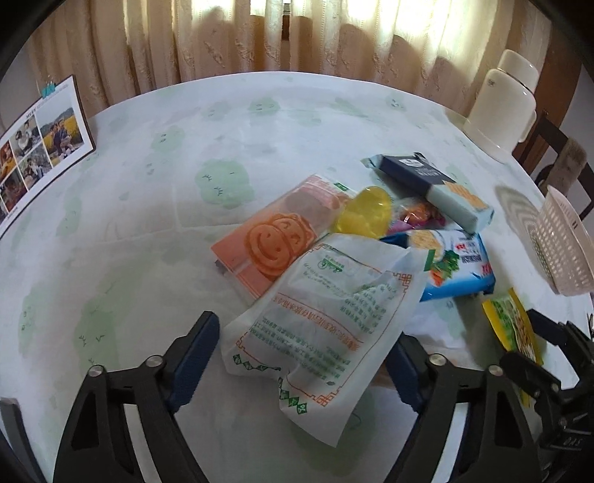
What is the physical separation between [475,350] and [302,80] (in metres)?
0.400

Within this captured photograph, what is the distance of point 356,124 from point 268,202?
0.182 m

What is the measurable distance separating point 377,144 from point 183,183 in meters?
0.210

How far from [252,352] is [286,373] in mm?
20

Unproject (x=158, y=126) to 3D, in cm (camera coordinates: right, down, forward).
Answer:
(-18.9, -17.2, 23.6)

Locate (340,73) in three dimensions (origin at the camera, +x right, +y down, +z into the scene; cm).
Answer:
(16.7, -67.5, 66.0)

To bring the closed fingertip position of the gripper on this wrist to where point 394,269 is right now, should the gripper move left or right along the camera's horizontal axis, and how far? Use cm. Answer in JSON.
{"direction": "right", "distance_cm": 4.8}

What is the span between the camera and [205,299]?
12.6 centimetres

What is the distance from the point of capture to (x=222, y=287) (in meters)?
0.130

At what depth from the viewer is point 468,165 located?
247 mm

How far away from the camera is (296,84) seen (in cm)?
28.7

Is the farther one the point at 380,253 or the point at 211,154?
the point at 211,154

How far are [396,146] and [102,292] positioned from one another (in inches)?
12.79

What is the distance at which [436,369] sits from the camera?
0.210ft

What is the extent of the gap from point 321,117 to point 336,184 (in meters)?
0.139

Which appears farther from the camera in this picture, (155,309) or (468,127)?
(468,127)

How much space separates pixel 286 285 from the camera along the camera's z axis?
11.1 centimetres

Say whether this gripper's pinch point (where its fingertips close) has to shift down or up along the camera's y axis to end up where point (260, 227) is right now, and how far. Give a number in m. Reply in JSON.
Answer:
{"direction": "up", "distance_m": 0.051}

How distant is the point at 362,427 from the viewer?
0.301ft

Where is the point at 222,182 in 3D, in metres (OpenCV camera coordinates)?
(-0.061, -0.058, 0.178)

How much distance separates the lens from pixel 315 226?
5.77 inches

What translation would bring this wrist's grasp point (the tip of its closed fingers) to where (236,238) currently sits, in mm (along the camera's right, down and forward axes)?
(-37, -43, 9)

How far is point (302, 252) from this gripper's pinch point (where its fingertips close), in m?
0.036

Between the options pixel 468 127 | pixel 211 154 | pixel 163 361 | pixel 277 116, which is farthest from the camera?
pixel 468 127

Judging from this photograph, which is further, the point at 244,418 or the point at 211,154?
the point at 211,154

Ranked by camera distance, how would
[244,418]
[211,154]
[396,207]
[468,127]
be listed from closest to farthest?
[244,418]
[396,207]
[211,154]
[468,127]

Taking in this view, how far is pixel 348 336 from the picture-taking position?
0.090m
